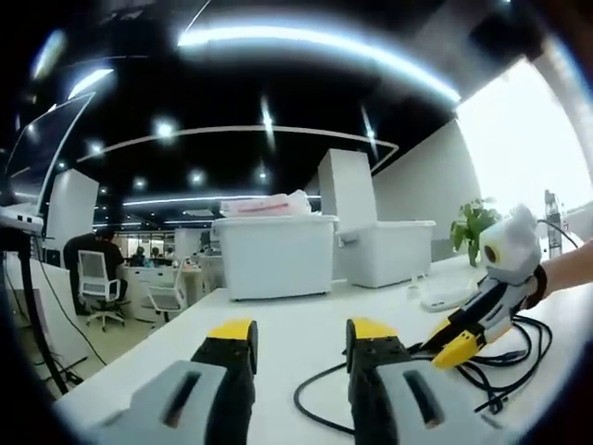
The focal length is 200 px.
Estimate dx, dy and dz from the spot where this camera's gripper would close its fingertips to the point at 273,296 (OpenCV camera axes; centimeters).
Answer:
(-9.6, 18.7, 50.3)

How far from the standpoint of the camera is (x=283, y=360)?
228mm

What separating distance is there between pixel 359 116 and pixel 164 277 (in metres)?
3.589

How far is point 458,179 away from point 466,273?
2394 mm

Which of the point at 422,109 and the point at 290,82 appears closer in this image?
the point at 290,82

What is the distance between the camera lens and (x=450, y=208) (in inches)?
90.63

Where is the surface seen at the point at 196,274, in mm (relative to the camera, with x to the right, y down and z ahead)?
(-1433, 659, 2302)

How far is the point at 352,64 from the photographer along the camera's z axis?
167.3 centimetres

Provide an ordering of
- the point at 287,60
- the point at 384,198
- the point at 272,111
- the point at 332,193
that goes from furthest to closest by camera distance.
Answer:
the point at 384,198
the point at 332,193
the point at 272,111
the point at 287,60

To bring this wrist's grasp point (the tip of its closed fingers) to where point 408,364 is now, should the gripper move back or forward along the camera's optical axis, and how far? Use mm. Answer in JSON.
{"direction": "back", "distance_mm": 76}

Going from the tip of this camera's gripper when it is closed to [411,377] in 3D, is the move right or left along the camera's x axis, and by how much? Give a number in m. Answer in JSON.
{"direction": "right", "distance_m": 0.040}

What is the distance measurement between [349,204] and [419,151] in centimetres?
169.1

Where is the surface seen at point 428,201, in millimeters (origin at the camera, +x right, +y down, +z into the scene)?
(2104, -408, 2773)

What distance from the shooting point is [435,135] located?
2.449m

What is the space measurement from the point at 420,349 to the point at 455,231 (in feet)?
2.821

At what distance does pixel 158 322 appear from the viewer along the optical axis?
166.1cm

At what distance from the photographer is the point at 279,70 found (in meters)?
1.789

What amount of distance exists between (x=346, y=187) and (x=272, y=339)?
2.988 metres

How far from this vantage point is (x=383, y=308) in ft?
1.389

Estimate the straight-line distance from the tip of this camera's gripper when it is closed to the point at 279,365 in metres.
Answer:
0.166

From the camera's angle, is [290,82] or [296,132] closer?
[290,82]

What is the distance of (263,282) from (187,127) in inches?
121.49

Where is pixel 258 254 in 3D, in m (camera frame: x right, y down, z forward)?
(-0.143, 0.093, 0.621)

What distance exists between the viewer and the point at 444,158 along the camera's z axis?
2.337 meters

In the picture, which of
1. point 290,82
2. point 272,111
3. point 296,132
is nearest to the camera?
point 290,82

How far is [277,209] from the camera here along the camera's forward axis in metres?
0.667

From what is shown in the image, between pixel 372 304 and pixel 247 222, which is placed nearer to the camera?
pixel 372 304
